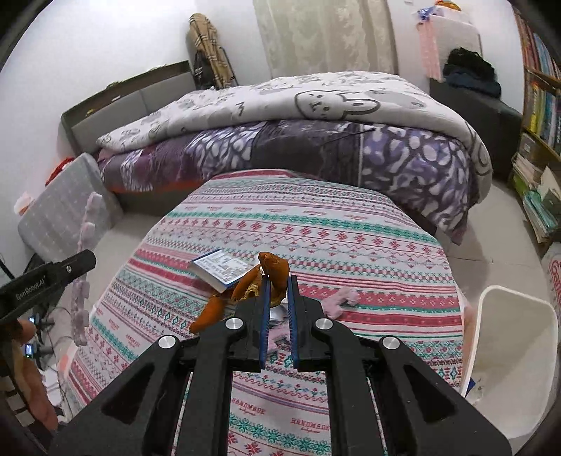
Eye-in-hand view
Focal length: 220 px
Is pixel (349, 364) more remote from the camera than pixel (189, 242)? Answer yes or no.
No.
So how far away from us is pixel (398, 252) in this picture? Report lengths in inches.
I'd say 11.4 inches.
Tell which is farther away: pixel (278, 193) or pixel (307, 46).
I think pixel (307, 46).
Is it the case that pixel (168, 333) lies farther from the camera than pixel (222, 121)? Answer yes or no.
No.
